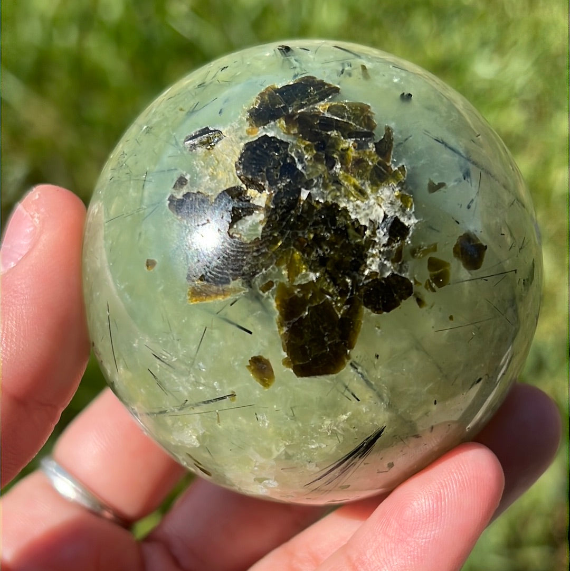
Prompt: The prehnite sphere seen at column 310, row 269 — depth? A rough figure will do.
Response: 119mm

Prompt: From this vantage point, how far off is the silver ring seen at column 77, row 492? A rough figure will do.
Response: 179mm

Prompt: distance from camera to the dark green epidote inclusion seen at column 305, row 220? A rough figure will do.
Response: 119mm

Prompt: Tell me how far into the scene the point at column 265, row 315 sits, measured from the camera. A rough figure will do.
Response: 120mm

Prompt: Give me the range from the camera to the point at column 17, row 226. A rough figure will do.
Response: 147mm

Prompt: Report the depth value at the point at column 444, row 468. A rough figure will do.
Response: 134mm

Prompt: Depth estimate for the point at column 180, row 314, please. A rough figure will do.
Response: 123mm

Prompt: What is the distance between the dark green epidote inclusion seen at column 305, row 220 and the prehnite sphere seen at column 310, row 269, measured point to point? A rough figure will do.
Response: 6mm

